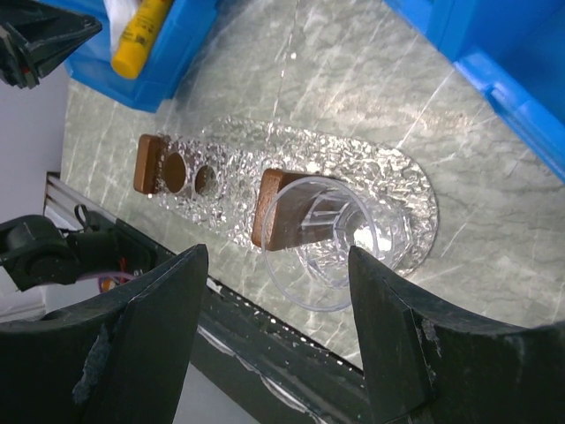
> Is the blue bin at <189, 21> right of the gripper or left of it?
Confirmed: left.
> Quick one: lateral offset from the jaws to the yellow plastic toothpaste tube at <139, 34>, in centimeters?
Close to 16.0 cm left.
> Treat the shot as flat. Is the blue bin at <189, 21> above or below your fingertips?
In the shot, the blue bin at <189, 21> is above the fingertips.
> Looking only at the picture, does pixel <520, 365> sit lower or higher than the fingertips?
Pixel <520, 365> is lower in the picture.
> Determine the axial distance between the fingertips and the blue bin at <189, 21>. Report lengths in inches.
Around 11.9 in forward.
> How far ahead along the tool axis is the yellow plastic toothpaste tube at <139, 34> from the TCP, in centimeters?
30.5 cm in the pointing direction.
